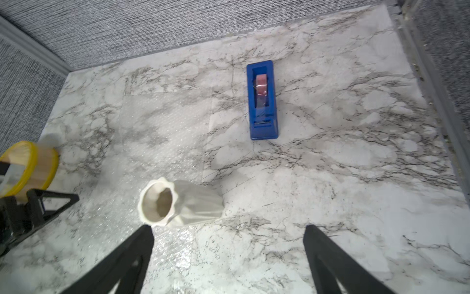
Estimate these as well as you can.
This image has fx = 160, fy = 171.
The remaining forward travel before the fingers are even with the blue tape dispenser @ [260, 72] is 34.0 cm.
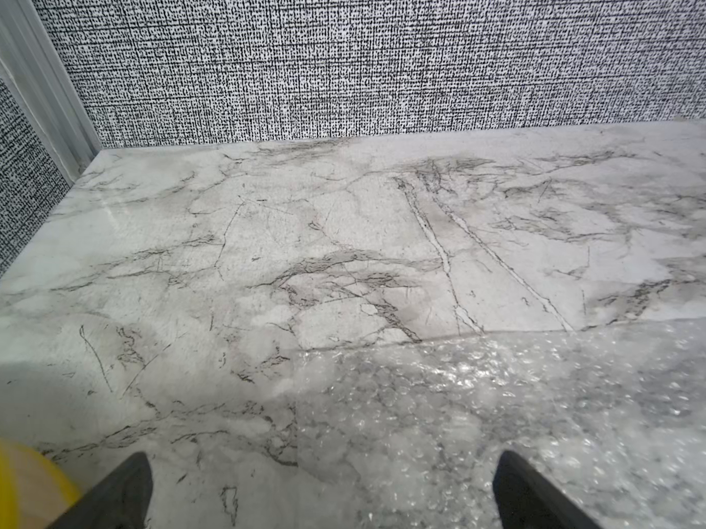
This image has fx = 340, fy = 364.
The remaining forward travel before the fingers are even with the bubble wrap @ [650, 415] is 6.6 cm.
